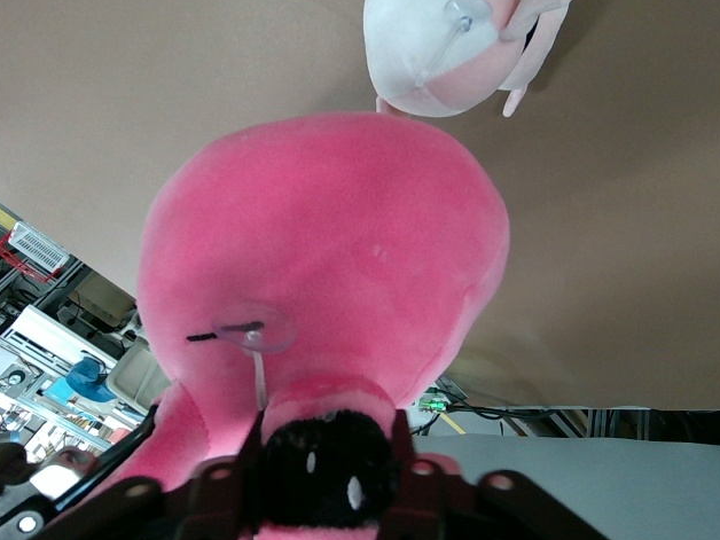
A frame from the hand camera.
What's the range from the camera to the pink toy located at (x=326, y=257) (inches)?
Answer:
Roughly 6.4 inches.
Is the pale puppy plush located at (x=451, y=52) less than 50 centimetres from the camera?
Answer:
Yes.
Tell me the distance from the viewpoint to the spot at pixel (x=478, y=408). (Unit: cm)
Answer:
Roughly 86.2 centimetres.
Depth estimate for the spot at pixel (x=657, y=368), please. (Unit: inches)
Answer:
Roughly 24.9 inches.
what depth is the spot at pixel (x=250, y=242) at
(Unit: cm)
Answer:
Roughly 16.1 centimetres.
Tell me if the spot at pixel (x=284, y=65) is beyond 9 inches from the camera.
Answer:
Yes.
